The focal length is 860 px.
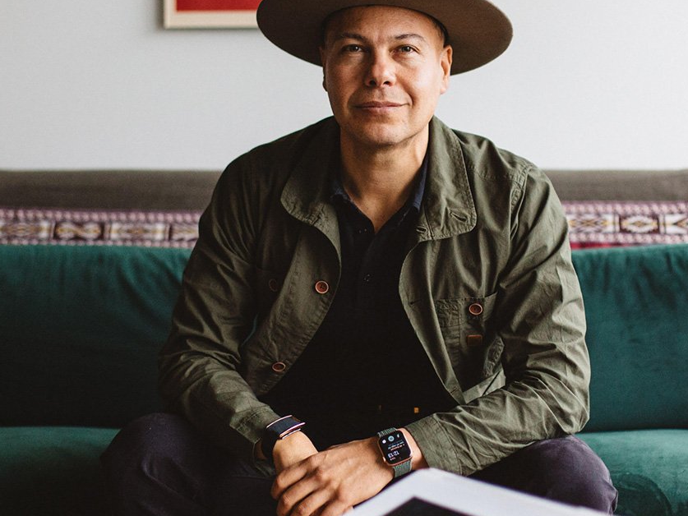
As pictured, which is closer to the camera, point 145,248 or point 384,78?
point 384,78

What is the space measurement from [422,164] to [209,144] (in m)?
0.94

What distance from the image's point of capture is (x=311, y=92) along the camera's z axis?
235cm

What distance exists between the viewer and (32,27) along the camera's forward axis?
7.78 ft

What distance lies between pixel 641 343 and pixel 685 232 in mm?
371

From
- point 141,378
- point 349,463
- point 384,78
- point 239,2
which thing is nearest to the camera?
point 349,463

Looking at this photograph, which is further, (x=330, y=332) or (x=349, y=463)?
(x=330, y=332)

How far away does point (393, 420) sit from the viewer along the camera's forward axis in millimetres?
1541

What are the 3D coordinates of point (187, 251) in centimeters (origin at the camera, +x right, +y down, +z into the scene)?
(-36, -1, 201)

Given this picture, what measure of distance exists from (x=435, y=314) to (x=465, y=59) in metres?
0.59

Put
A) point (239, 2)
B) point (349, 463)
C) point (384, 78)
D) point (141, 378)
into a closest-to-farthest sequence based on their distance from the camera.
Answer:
point (349, 463), point (384, 78), point (141, 378), point (239, 2)

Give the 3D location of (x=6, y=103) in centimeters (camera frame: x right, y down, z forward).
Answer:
(-94, -43, 239)

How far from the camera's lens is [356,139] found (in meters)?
1.55

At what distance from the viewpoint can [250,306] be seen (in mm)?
1586

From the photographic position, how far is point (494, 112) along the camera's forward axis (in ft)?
7.68

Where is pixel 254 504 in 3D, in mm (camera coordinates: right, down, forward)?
(-143, 392, 1396)

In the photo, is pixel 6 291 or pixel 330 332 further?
pixel 6 291

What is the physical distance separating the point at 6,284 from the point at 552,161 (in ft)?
4.66

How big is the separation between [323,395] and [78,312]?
67 cm

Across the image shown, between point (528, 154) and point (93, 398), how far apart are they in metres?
1.28

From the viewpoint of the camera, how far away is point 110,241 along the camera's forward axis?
6.97 feet

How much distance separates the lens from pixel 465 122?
235 cm

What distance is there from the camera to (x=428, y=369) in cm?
153
